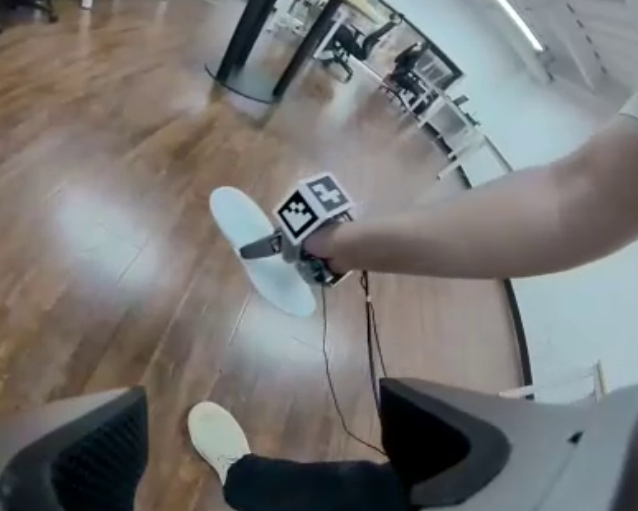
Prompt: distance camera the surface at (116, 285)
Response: 47.1 centimeters.

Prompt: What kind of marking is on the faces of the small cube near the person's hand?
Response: Black and white square marker patterns

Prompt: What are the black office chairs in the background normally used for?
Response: They are normally used for sitting on at a desk.

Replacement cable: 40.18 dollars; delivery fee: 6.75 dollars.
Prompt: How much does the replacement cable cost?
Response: The replacement cable costs 40.18 dollars.

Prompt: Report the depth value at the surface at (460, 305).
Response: Maybe 167.3 centimeters.

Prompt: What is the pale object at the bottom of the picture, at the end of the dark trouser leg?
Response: A shoe

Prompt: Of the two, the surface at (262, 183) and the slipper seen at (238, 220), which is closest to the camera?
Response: The slipper seen at (238, 220) sits closer.

